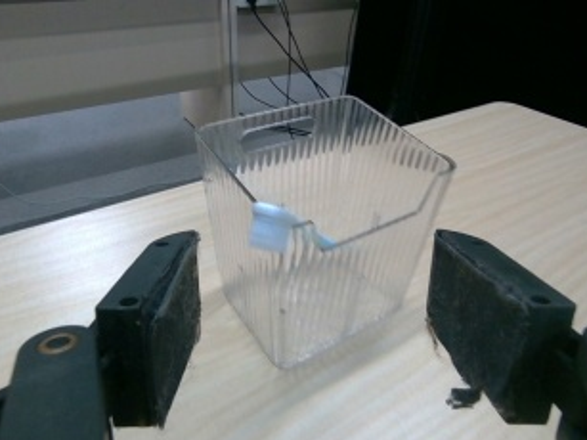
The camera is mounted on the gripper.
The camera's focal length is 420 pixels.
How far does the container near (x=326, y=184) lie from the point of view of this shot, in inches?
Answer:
about 11.4 inches
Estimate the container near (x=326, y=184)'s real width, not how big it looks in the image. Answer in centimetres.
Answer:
about 12.7 centimetres
